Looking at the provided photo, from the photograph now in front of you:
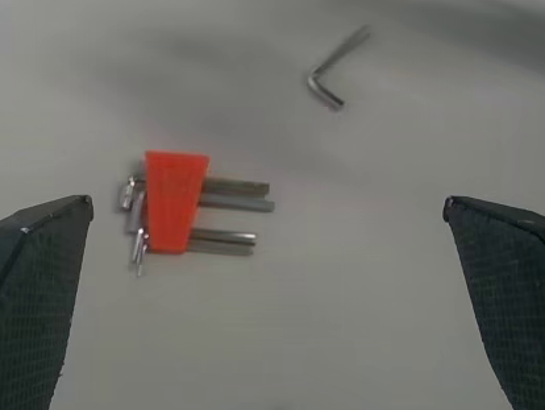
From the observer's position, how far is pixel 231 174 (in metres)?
0.24

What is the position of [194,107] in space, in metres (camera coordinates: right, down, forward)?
(-0.039, -0.048, 0.255)

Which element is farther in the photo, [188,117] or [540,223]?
[188,117]

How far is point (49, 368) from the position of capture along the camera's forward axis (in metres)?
0.08

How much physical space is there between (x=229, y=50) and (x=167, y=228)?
0.388ft

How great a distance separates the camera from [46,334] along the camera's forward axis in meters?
0.08

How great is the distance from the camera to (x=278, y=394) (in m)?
0.17

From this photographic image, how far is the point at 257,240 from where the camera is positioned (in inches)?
8.68

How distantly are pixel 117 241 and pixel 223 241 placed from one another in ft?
0.14

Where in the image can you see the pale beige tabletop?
(195,52)

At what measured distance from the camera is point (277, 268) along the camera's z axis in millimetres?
214

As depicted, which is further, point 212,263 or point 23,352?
point 212,263

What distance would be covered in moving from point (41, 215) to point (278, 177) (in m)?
0.17

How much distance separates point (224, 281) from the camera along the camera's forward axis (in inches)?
8.16

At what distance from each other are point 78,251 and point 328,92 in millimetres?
201

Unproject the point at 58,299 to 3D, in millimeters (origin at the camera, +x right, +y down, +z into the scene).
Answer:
(-34, 15, 82)

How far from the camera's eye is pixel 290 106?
0.27 metres
